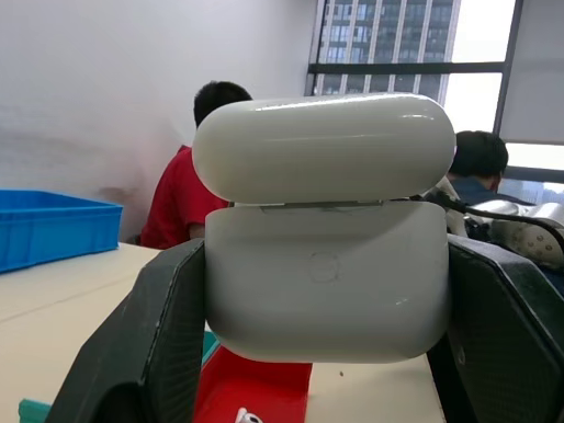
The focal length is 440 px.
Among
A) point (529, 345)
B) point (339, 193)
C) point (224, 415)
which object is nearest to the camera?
point (529, 345)

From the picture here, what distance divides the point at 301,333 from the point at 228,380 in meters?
0.28

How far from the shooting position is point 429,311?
81 mm

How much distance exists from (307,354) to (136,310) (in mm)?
36

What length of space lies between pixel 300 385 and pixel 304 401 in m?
0.01

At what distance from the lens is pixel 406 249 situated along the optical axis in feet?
0.28

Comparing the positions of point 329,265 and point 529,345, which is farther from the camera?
point 329,265

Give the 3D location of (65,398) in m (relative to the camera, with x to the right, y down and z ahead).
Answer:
(-0.030, 0.026, 0.058)

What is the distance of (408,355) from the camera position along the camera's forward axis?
0.274ft

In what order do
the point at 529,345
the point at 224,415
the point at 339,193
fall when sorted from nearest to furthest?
the point at 529,345 < the point at 339,193 < the point at 224,415

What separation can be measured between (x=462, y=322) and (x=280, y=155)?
0.05 meters

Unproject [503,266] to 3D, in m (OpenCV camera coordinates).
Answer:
(0.038, 0.010, 0.075)

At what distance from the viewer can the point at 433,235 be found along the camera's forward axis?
3.39 inches

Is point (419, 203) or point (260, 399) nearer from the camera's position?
point (419, 203)

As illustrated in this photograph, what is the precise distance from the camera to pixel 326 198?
8.7 centimetres

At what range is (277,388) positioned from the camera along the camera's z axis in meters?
0.34

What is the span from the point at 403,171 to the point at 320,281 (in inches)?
1.05

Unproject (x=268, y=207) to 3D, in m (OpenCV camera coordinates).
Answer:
(-0.003, -0.001, 0.091)

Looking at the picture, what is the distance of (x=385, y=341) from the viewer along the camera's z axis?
0.08 metres

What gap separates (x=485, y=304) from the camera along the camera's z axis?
75 millimetres

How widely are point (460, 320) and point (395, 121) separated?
0.135 feet

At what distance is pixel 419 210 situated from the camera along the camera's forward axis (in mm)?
86

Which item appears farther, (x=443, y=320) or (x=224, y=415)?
(x=224, y=415)
